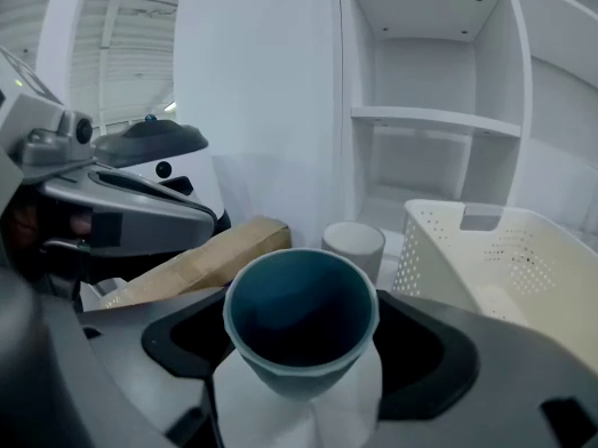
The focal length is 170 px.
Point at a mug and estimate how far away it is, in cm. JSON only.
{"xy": [351, 245], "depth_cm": 20.1}
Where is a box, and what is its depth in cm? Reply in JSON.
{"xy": [205, 260], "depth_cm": 42.8}
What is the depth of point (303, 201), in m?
0.681
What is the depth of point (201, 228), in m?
0.101
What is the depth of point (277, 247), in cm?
58.3
